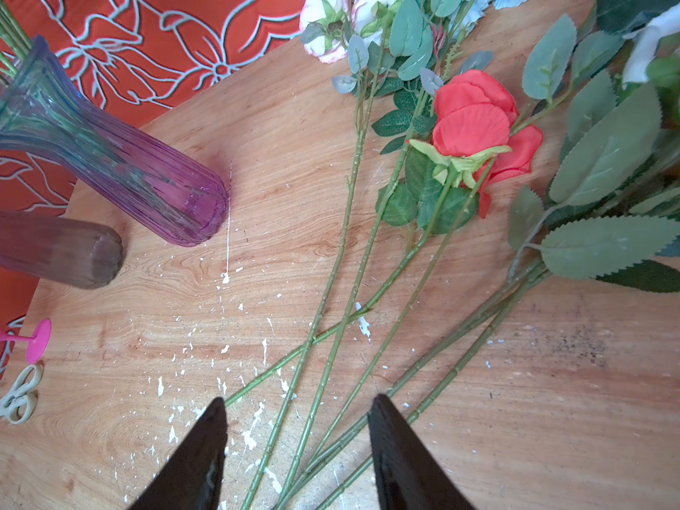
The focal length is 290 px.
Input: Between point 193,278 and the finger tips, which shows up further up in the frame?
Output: Point 193,278
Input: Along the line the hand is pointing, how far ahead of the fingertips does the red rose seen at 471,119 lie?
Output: Roughly 163 millimeters
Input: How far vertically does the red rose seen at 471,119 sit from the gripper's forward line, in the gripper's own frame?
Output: 71 millimeters up
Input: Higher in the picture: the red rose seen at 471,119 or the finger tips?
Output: The red rose seen at 471,119
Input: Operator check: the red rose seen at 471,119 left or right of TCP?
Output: Right
